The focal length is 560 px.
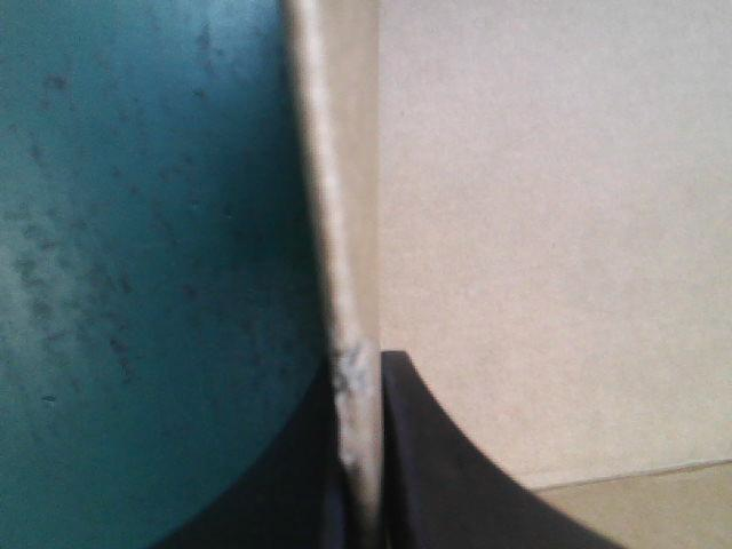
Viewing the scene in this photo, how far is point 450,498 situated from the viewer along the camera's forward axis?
67mm

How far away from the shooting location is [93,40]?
14.4 centimetres

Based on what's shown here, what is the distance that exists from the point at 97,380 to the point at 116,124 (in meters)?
0.07

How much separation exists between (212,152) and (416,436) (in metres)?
0.10

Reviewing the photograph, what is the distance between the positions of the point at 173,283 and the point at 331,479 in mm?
106

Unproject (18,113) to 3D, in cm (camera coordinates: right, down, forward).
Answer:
(-8.8, -3.4, 14.7)

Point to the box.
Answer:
[549,229]

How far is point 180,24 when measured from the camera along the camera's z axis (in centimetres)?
14.7

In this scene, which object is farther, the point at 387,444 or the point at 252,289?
the point at 252,289

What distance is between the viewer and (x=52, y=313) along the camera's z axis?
162 mm

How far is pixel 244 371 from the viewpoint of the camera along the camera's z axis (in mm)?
175

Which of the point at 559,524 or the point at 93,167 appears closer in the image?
the point at 559,524

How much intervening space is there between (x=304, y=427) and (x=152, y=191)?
9.5 cm

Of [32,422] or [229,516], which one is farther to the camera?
[32,422]

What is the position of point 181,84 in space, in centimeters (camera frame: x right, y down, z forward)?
(-4.8, -4.3, 15.0)

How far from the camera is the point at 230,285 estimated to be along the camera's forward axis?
0.547 ft

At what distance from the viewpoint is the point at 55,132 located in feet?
0.49

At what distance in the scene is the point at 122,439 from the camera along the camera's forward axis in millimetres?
175
